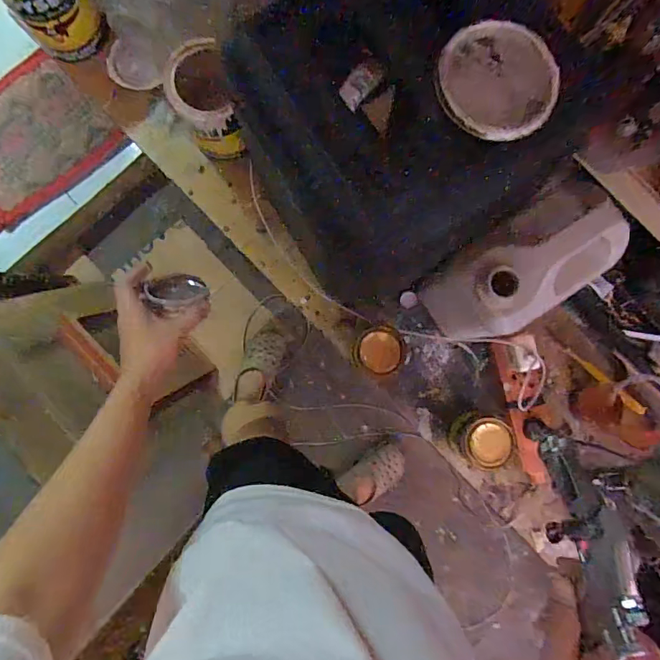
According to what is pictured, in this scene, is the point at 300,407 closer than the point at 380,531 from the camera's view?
No

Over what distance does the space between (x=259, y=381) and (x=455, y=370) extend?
726mm

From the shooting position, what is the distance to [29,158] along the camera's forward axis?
129.5 cm

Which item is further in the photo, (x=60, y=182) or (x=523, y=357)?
(x=60, y=182)

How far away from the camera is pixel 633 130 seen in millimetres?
551

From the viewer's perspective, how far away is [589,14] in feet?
1.814

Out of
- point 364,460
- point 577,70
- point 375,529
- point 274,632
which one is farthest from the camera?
point 364,460

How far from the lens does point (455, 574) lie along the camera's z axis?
1.287m

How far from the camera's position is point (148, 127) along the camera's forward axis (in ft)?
2.291

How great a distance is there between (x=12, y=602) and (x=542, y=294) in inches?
20.11

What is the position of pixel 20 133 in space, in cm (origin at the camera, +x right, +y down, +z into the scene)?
(-85.5, -54.2, 128.7)

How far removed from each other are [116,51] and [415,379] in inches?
25.65

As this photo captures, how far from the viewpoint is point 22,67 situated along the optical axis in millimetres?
1281

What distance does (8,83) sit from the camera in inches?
50.34

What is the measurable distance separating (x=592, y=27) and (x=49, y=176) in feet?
4.373

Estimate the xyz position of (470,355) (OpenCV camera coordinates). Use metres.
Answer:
(0.206, 0.037, 0.684)

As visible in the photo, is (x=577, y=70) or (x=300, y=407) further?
(x=300, y=407)

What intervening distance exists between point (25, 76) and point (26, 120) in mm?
116

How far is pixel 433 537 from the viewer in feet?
4.262

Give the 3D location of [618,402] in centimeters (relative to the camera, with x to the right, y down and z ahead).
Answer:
(41.8, 10.4, 67.5)

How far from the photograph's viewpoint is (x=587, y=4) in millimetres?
551

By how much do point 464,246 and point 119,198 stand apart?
110.6 cm

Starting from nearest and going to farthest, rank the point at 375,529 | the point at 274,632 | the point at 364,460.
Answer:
the point at 274,632
the point at 375,529
the point at 364,460
